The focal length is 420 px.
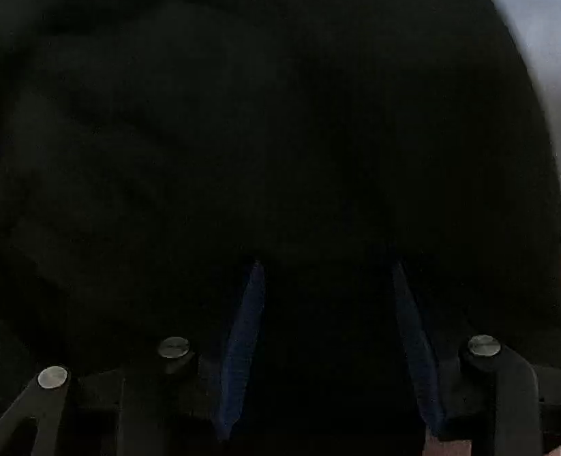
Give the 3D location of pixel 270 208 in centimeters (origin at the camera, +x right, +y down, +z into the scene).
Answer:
(-0.3, -0.6, 12.5)

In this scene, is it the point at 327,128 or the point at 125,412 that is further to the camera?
the point at 327,128

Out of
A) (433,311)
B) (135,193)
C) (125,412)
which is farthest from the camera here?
(135,193)

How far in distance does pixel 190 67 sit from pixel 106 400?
10.5 cm

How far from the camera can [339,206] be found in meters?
0.121

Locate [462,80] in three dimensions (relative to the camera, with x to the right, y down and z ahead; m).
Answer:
(0.052, -0.041, 0.107)

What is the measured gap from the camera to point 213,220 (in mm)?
130

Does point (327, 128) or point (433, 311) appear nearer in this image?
point (433, 311)

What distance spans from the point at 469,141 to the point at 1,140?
0.608ft

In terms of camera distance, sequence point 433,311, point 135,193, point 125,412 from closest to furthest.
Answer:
point 125,412 < point 433,311 < point 135,193

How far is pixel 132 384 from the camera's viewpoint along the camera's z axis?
75 millimetres

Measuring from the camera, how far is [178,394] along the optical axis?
76 mm

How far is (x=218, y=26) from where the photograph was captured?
12.8cm

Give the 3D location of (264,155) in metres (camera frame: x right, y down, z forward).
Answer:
(-0.005, -0.022, 0.126)

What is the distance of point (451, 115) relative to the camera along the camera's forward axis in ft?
0.355

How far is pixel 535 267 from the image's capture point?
103 millimetres

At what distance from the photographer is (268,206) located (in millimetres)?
125

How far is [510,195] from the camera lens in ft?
0.344

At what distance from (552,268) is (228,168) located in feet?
0.333

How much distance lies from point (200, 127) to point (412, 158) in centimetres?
6.6

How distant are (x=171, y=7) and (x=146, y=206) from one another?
7.1cm

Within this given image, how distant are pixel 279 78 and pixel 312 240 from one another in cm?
5.0
